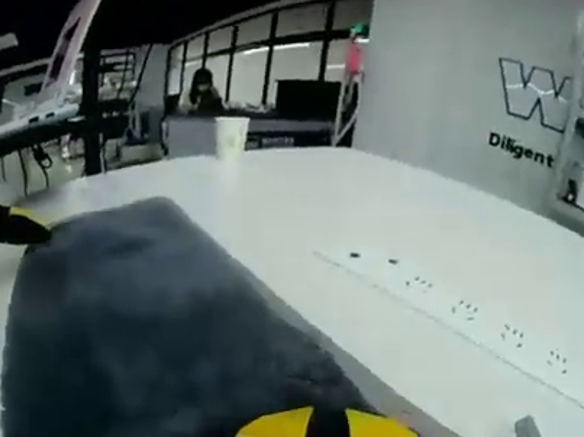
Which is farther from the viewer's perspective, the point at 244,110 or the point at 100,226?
the point at 244,110

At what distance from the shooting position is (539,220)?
52.2 cm

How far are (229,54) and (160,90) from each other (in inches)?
85.78

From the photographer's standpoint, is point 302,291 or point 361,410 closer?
point 361,410

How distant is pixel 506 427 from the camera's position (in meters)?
0.100

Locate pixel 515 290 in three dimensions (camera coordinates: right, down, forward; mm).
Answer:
(211, 60, 229)

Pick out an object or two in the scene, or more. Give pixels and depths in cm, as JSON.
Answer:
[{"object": "towel", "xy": [142, 345], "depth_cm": 12.6}]

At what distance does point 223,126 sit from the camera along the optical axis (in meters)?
0.586

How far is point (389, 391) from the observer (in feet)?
0.419

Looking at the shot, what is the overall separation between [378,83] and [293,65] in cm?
181.2

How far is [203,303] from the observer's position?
0.163 metres

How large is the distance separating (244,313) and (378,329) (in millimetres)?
84

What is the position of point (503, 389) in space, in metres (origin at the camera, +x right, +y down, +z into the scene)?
(0.121, 0.094, 0.123)

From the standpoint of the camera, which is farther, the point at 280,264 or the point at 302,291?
the point at 280,264

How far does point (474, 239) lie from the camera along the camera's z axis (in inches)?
13.28

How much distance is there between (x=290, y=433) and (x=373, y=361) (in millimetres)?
85

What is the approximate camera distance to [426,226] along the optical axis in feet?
1.164

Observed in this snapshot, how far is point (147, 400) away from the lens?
98 millimetres
